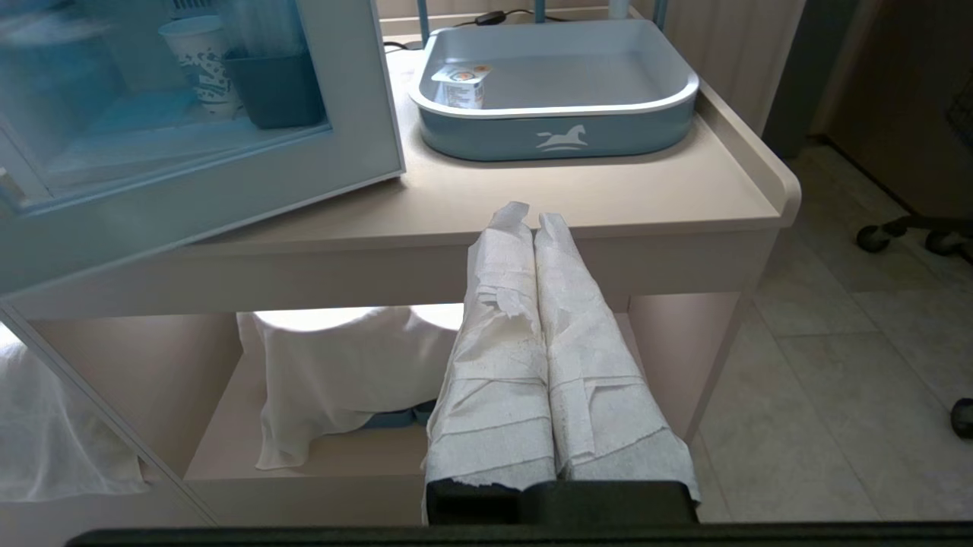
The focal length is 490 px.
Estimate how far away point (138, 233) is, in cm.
45.9
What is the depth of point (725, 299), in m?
0.567
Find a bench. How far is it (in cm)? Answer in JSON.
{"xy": [608, 205], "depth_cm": 48.1}
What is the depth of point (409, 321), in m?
0.736
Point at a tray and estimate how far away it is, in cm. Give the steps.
Pixel: (559, 129)
Edge pixels: (413, 99), (699, 82)
Span in the image = √((699 - 413)² + (99 - 82)²) = 287 px
Real span ≈ 33.0 cm
Distance = focal length · real span / span in the image = 490 · 33.0 / 287 = 56.3 cm
